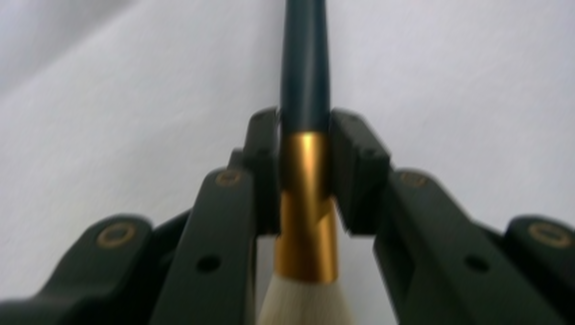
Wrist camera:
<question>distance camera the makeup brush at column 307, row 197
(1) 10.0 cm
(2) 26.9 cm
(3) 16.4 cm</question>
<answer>1</answer>
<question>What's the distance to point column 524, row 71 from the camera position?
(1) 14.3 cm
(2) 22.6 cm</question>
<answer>1</answer>
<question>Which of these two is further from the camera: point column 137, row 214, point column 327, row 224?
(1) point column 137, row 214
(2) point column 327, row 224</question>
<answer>1</answer>
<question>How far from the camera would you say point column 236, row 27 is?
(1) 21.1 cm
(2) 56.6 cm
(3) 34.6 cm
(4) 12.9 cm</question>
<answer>4</answer>
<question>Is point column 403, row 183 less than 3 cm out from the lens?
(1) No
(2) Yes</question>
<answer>1</answer>
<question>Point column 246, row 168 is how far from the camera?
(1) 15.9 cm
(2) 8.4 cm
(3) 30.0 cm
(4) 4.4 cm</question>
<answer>2</answer>
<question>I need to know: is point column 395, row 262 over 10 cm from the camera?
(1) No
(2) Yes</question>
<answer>1</answer>
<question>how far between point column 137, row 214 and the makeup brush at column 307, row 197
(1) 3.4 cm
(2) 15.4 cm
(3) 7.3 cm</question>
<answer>3</answer>
